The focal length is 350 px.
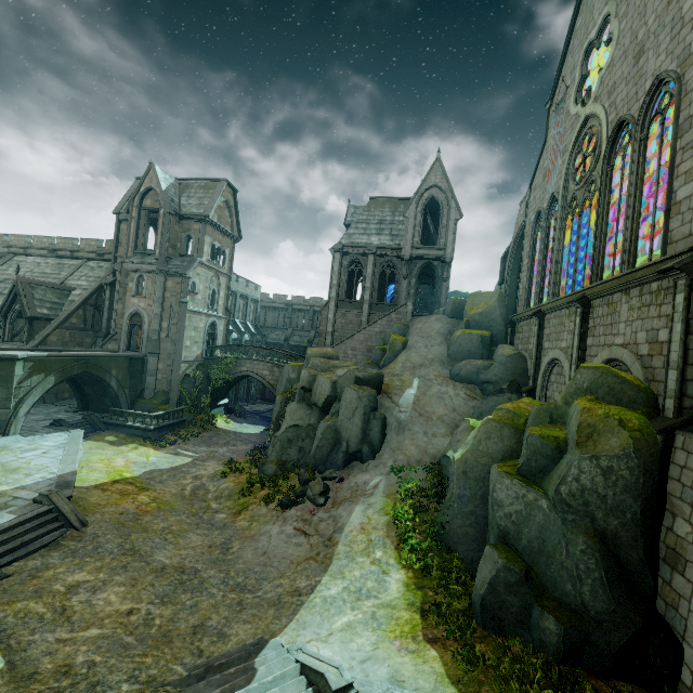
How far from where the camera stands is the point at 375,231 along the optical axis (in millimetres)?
34781

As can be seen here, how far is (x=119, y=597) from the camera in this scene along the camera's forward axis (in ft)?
34.1

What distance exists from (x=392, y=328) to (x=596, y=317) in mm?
16762

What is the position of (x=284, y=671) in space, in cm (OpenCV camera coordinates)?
(-141, 737, 784)

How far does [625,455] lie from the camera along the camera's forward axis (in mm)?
8336

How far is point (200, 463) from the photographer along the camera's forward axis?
22750 mm

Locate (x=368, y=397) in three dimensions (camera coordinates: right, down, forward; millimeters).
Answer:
(1173, 2718, 18312)

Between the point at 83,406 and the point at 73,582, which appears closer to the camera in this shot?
the point at 73,582

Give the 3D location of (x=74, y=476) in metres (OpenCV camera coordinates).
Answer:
(-12.53, 6.00, 15.94)

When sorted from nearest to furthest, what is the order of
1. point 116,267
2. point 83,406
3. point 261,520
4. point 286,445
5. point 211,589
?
point 211,589 < point 261,520 < point 286,445 < point 83,406 < point 116,267

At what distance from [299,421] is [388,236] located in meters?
21.4

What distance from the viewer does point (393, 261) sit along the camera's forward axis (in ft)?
111

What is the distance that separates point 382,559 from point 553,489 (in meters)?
6.47

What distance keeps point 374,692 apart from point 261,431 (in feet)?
88.4

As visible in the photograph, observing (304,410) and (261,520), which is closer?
(261,520)

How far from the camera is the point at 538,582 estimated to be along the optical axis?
899 cm

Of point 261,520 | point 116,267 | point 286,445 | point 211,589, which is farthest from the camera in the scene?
point 116,267

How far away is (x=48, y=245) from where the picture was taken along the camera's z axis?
121ft

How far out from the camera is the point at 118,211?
32.9 metres

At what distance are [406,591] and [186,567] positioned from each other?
7.65 meters

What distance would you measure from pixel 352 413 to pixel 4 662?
13595mm

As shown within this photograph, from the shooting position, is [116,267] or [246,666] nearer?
[246,666]

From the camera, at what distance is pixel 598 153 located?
52.9ft
